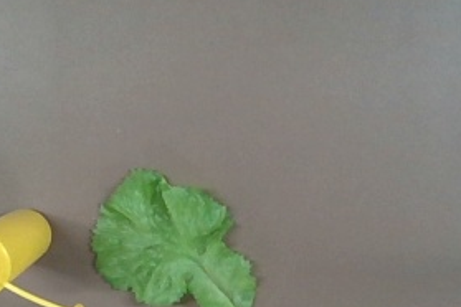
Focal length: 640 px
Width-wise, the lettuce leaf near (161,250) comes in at 142 mm.
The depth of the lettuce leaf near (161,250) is 563 mm.
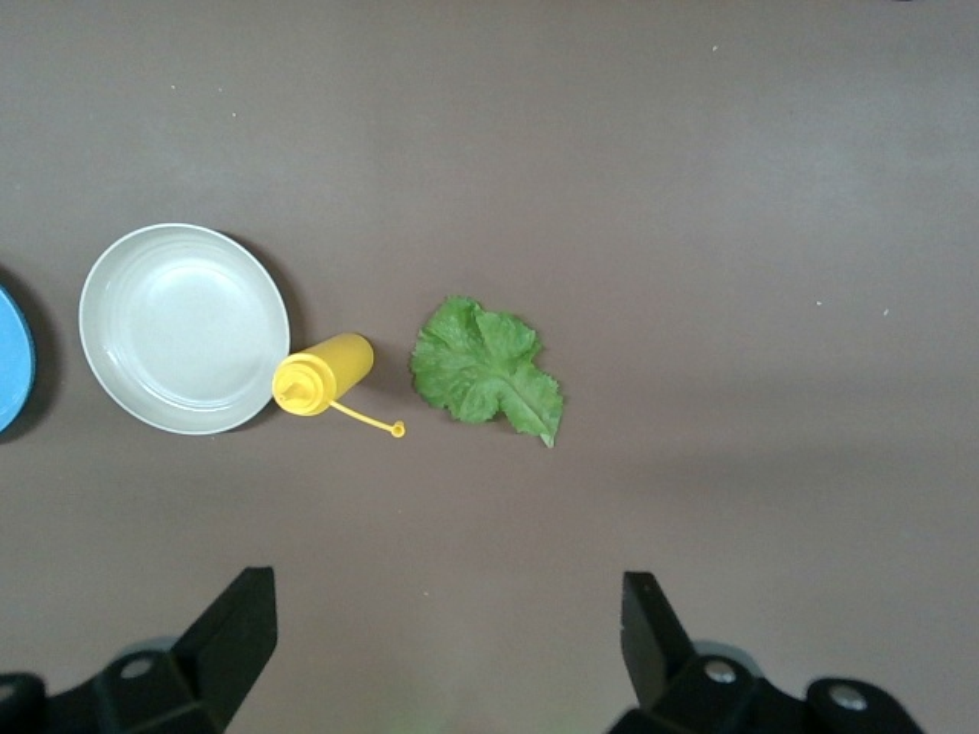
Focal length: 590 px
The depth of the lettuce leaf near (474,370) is 563 mm.
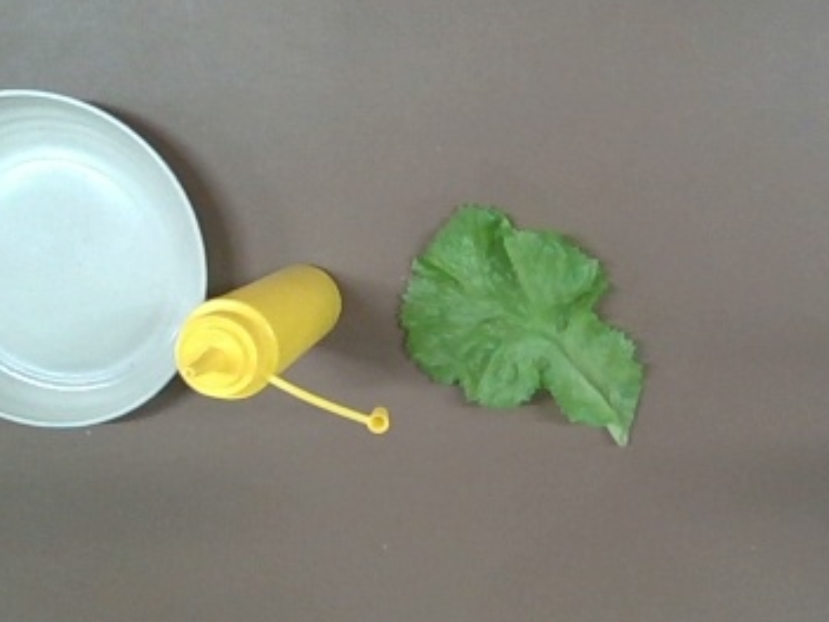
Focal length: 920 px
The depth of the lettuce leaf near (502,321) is 543 mm.
